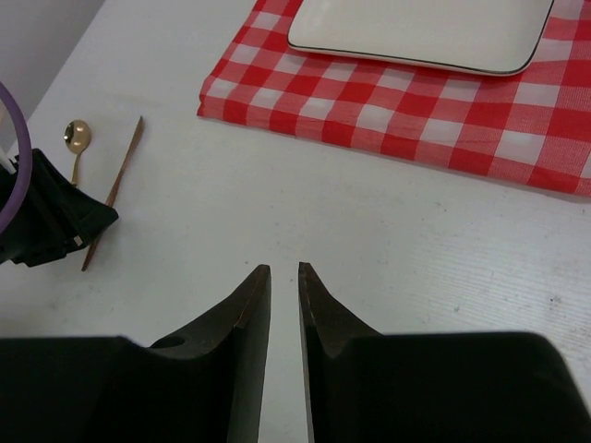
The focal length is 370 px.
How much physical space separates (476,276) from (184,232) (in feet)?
0.97

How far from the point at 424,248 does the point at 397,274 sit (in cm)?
3.3

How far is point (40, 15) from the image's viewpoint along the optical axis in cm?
59.7

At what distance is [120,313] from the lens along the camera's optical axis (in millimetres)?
392

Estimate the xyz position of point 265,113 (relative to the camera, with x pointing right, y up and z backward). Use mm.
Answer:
(-35, 123, -404)

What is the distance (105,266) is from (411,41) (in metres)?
0.42

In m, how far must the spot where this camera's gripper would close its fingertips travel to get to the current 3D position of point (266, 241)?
0.22

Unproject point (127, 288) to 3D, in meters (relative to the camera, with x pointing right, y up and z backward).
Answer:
(-0.187, -0.071, -0.400)

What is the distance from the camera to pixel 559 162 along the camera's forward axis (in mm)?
291

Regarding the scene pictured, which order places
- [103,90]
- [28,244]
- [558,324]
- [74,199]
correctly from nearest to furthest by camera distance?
[558,324] < [28,244] < [74,199] < [103,90]

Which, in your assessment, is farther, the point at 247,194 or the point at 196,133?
the point at 196,133

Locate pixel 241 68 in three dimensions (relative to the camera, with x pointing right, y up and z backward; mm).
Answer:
(-68, 189, -442)

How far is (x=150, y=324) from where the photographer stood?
0.38m

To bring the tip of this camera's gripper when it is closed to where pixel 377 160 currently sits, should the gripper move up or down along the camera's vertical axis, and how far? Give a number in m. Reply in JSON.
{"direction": "up", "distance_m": 0.083}

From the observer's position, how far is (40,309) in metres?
0.43

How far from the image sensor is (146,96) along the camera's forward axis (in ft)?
1.65

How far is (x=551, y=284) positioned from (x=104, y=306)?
0.43 m

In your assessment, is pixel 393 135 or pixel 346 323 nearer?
pixel 346 323

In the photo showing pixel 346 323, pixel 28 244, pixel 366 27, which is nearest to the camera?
pixel 346 323

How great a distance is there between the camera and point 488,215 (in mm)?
315

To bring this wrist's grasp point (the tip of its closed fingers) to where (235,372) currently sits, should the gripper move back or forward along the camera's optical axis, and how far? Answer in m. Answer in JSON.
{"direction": "back", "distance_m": 0.082}

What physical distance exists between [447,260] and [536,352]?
30.0 centimetres

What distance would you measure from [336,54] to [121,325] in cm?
36.9

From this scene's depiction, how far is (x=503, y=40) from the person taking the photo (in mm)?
340

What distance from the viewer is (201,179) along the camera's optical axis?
0.42 m

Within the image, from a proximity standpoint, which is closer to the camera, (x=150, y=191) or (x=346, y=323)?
(x=346, y=323)

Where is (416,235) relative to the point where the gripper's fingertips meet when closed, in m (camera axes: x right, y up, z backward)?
(0.113, 0.009, -0.178)
